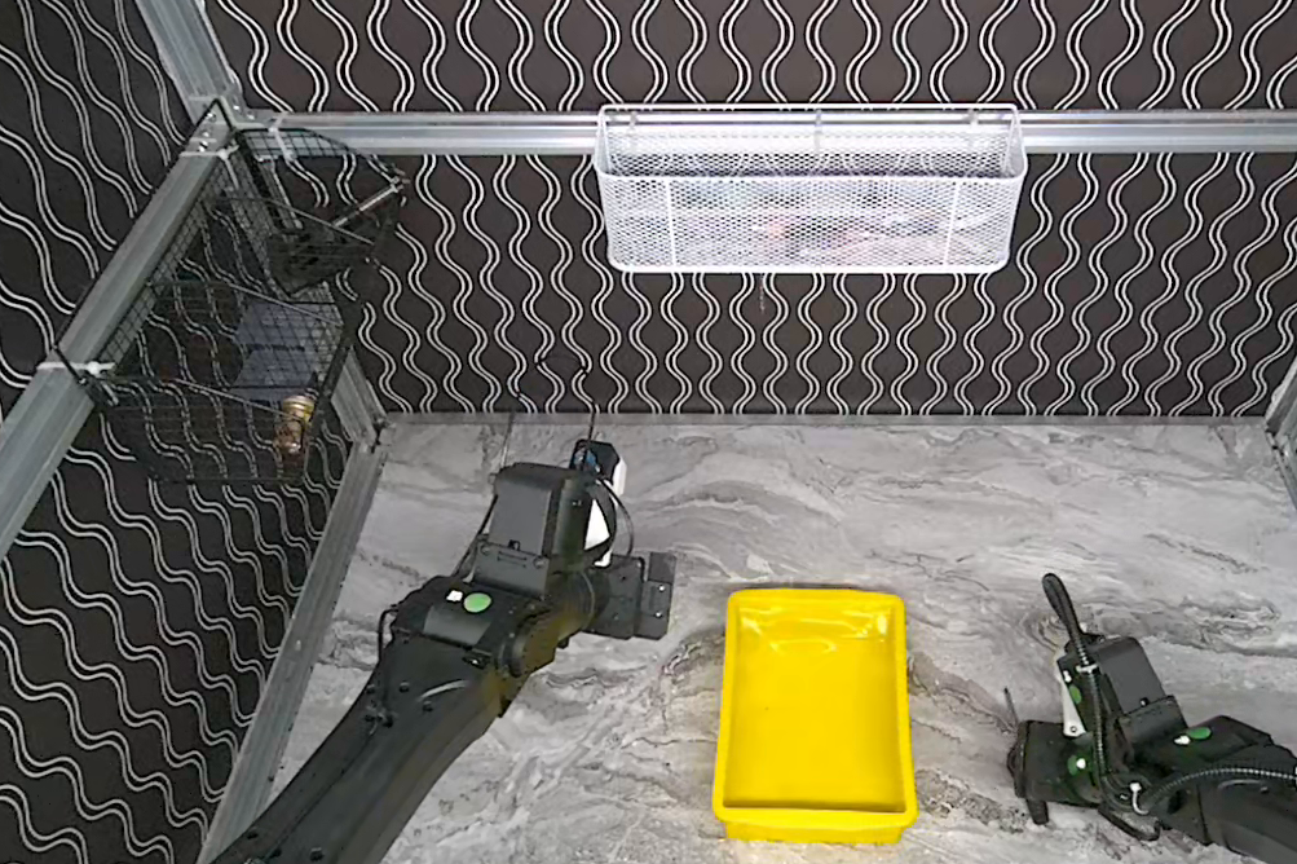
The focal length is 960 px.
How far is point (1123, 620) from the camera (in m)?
1.048
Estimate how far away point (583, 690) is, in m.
0.991
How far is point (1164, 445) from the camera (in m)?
1.209
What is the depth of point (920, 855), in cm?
88.9
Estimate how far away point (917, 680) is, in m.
1.003
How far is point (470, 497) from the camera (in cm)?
114.8
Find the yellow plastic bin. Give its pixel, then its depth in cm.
(815, 741), 95.7 cm
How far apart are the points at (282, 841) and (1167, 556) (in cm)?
94.6
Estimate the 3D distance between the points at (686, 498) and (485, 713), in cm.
61.6
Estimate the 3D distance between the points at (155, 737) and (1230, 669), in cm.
103.9
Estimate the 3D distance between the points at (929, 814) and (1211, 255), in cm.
69.5
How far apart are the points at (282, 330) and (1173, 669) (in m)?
0.951
